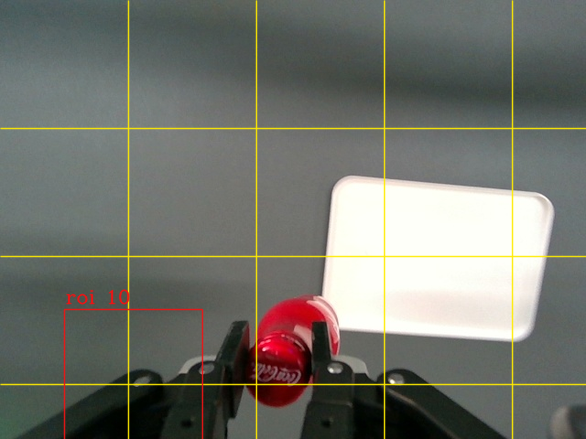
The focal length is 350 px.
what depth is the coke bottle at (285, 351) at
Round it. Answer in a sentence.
It's about 13 centimeters away.
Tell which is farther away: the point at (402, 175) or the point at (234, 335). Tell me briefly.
The point at (402, 175), I'd say.
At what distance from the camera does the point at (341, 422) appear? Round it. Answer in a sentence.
That's 8 centimeters.
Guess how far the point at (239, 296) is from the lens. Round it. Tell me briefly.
Depth: 62 centimeters.
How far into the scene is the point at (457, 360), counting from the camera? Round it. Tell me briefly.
64 centimeters.
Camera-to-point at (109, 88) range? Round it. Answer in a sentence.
It's roughly 57 centimeters from the lens.
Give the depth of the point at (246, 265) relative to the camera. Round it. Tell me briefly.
61 centimeters.
